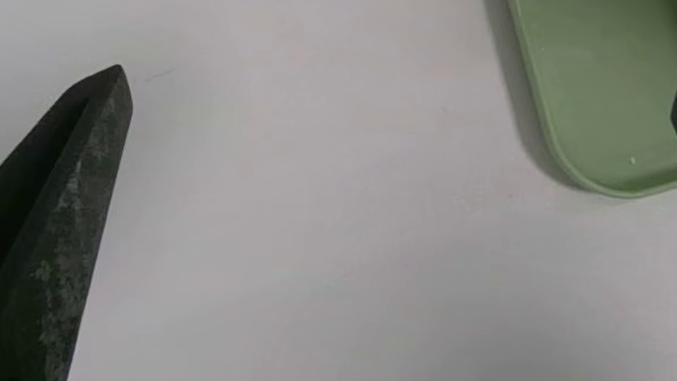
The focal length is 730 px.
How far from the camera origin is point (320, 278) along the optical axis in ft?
0.985

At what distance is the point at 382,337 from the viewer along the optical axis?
0.992ft

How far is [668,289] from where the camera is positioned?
1.031ft

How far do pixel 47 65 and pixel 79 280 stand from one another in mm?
216

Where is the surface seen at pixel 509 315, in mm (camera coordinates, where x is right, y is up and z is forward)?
(71, -51, 308)

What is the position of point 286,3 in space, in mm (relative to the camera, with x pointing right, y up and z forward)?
(-22, 78, 301)

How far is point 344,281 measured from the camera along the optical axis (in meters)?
0.301

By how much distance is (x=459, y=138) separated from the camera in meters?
0.307

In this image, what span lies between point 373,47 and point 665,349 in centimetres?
17.7

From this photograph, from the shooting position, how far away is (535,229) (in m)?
0.309

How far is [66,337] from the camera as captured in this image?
96 mm

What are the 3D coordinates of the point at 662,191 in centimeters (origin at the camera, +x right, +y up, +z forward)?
(13.9, 0.0, 31.4)

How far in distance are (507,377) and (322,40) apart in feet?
0.518

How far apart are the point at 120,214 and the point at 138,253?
0.017 metres

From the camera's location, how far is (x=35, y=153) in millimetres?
98

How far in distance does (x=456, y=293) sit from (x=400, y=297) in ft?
0.076

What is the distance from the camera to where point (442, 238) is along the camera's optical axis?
0.305 m

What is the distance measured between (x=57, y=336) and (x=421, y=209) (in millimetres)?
223
